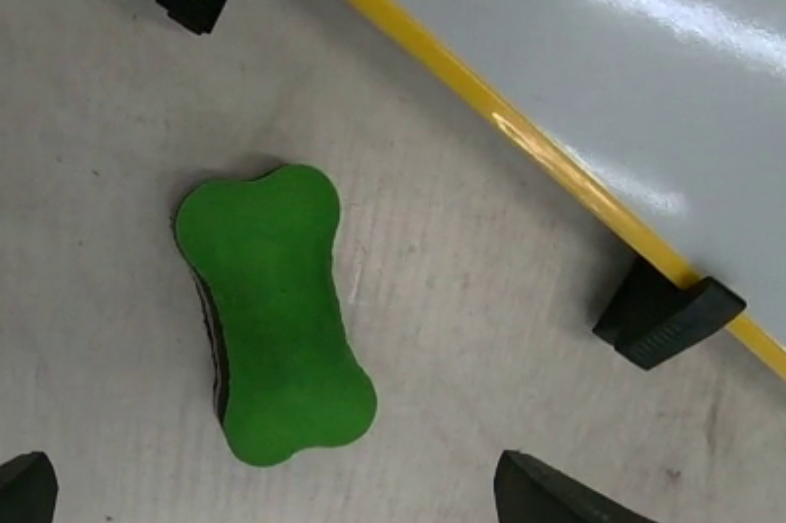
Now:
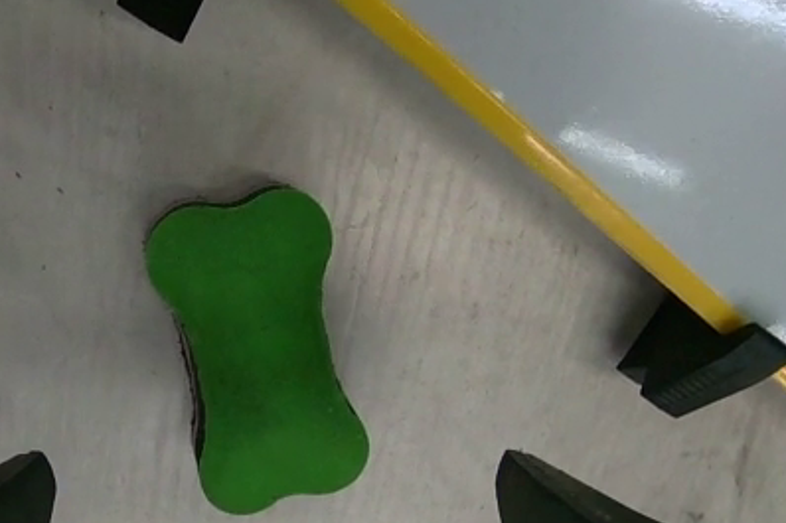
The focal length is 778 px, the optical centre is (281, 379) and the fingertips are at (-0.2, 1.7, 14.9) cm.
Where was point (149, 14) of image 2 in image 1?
[181, 11]
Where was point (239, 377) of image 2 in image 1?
[260, 337]
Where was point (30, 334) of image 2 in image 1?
[67, 305]
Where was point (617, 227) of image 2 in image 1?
[585, 192]
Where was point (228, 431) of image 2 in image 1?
[250, 387]
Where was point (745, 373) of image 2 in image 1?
[704, 323]
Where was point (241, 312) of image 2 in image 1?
[262, 276]
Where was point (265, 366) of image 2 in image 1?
[283, 326]
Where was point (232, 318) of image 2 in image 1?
[253, 281]
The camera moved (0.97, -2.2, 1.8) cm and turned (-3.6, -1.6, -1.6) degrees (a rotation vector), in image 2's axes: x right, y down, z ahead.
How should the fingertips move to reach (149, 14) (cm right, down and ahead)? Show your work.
In image 1: (181, 11)
Lens distortion: small
Corrected for the turn = (181, 11) rotated by (3.6, 1.6, 1.6) degrees = (211, -52)
Disparity in y = -52 − 14 = -66 px
Pixels from centre = -52 − 379 = -431 px
Depth = (focal length × move down − pixels from centre × move ahead) ÷ disparity = (778 × (-2.2) − (-431) × 1.8) ÷ (-66) = (-1711.6 − (-775.8)) ÷ (-66) = -935.8 ÷ (-66) = 14.2 cm
Right of the camera = (x − centre x) × depth ÷ focal length = (149 − 281) × 14.2 ÷ 778 = -2.4 cm
Down from the camera = (y − centre y) × depth ÷ focal length = (14 − 379) × 14.2 ÷ 778 = -6.7 cm
From the fingertips = (right, down, depth) − fingertips = (-2.4, -6.7, 14.2) − (-0.2, 1.7, 14.9) = (-2.2, -8.4, -0.7) cm
Is that point where the fingertips would close? no
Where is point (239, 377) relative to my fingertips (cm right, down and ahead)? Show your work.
In image 1: (260, 337)
Lens distortion: small
Corrected for the turn = (260, 337) rotated by (3.6, 1.6, 1.6) degrees = (284, 287)
Disparity in y = 287 − 377 = -90 px
Pixels from centre = 287 − 379 = -92 px
Depth = (focal length × move down − pixels from centre × move ahead) ÷ disparity = (778 × (-2.2) − (-92) × 1.8) ÷ (-90) = (-1711.6 − (-165.6)) ÷ (-90) = -1546 ÷ (-90) = 17.2 cm
Right of the camera = (x − centre x) × depth ÷ focal length = (239 − 281) × 17.2 ÷ 778 = -0.9 cm
Down from the camera = (y − centre y) × depth ÷ focal length = (377 − 379) × 17.2 ÷ 778 = 0.0 cm
From the fingertips = (right, down, depth) − fingertips = (-0.9, 0.0, 17.2) − (-0.2, 1.7, 14.9) = (-0.7, -1.7, 2.3) cm
Is that point where the fingertips would close? no
